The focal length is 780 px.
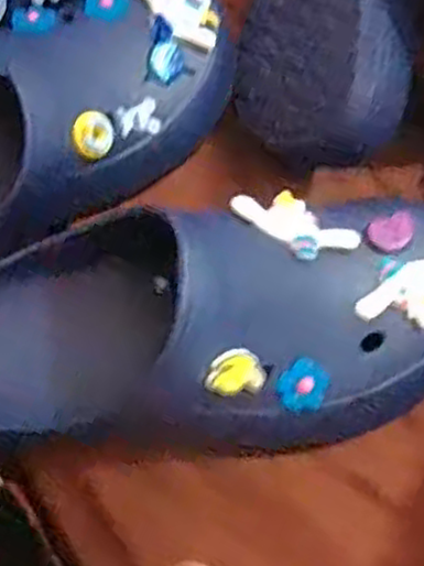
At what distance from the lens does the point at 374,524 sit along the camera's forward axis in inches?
16.14

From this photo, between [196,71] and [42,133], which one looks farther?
[196,71]

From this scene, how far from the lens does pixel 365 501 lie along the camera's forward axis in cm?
41.6

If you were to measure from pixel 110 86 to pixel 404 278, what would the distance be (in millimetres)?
186

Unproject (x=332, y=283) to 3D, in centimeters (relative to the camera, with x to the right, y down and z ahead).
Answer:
(5.8, 0.0, 39.8)

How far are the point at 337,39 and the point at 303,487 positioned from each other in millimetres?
239

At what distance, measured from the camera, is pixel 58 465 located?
415 mm

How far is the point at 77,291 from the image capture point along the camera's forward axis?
435 mm

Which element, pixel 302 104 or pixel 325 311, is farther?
pixel 302 104

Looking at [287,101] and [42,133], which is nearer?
[42,133]

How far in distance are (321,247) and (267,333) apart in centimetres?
5.4

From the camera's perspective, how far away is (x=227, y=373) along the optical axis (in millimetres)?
363

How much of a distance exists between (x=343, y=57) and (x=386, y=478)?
0.22 metres

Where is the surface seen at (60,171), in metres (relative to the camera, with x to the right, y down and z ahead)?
(-0.081, -0.059, 0.405)

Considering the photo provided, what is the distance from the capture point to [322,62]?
0.43m

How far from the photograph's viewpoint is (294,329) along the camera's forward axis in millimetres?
387

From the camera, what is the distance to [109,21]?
1.456 feet

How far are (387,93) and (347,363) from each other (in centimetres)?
14.5

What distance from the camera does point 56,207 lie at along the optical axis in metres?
0.41

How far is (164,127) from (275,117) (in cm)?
6.3

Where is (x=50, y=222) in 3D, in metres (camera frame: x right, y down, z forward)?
(-0.087, -0.032, 0.411)
